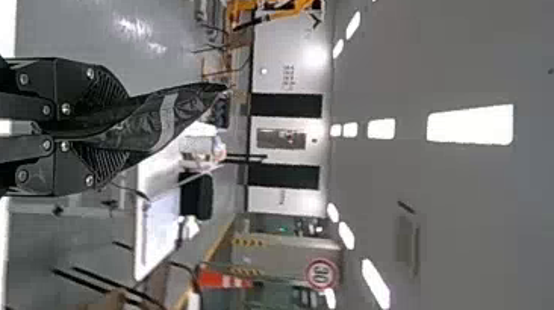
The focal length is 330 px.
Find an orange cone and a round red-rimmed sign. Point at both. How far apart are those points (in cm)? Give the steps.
Orange cone: at (214, 280), depth ≈ 456.4 cm
Round red-rimmed sign: at (321, 275), depth ≈ 484.0 cm
Gap in the image plane ≈ 157.9 cm
Depth gap = 484.0 - 456.4 = 27.6 cm
Total distance = √(gap in the image plane² + depth gap²) = √(157.9² + 27.6²) = 160.3 cm
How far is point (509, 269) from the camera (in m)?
2.164
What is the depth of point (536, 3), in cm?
201.5
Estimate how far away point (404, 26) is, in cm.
414.3
